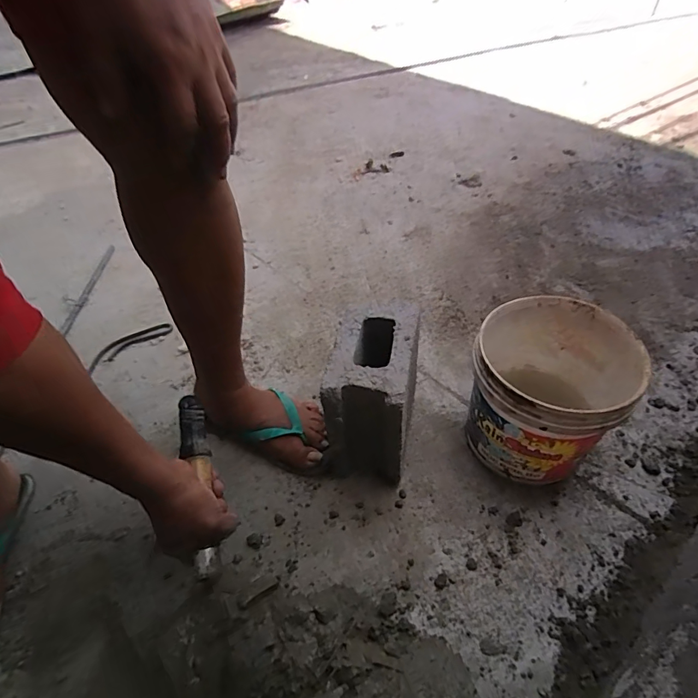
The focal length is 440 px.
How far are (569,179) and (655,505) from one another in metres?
0.994

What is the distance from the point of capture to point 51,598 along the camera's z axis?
521mm

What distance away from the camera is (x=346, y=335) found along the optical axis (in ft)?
1.768

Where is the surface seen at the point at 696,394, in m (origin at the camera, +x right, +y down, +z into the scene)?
(0.567, 0.078, 0.692)

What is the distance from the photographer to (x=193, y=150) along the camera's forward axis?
392mm

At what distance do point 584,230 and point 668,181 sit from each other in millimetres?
408

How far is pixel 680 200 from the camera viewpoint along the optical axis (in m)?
1.150

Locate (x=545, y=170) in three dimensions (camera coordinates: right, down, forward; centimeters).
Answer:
(56.4, -50.0, 128.8)

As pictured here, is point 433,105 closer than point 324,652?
No

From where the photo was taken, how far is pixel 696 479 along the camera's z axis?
0.570m

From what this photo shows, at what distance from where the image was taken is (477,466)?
621 mm

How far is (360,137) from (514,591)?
1.406m

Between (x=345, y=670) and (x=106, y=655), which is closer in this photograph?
(x=345, y=670)

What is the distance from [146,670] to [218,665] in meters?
0.090

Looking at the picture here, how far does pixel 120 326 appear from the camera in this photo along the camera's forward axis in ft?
2.875

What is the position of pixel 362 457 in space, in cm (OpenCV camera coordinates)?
(1.8, 14.7, 56.6)

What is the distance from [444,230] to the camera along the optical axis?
1.090m

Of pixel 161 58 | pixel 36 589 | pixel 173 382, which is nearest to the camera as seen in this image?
pixel 161 58

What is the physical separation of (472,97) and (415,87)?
21.9 centimetres

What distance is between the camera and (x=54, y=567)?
54.6 centimetres

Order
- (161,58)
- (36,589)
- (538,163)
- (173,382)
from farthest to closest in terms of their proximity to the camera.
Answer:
(538,163)
(173,382)
(36,589)
(161,58)

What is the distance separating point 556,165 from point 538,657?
1281mm
